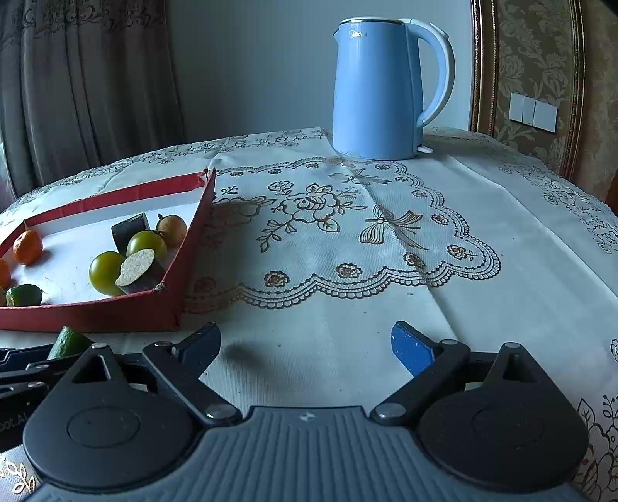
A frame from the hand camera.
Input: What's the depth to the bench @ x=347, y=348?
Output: 15.4 cm
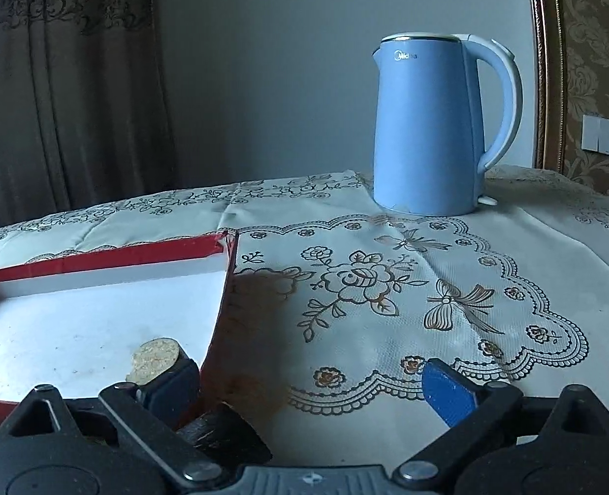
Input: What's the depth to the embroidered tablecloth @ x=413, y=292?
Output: 27.6 cm
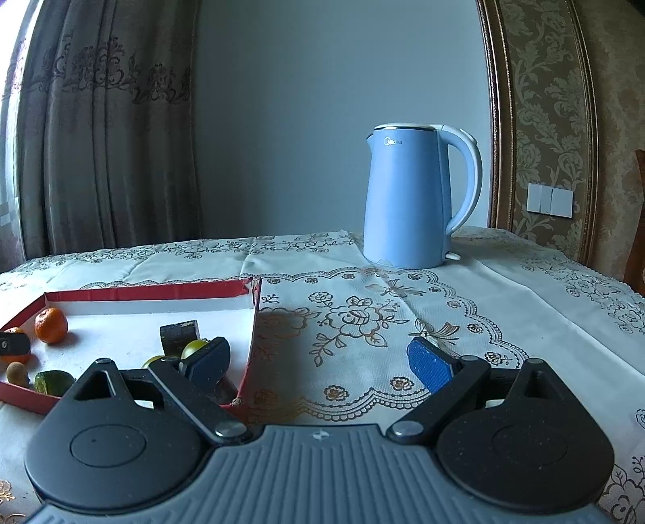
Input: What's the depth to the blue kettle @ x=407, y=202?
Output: 44.1 cm
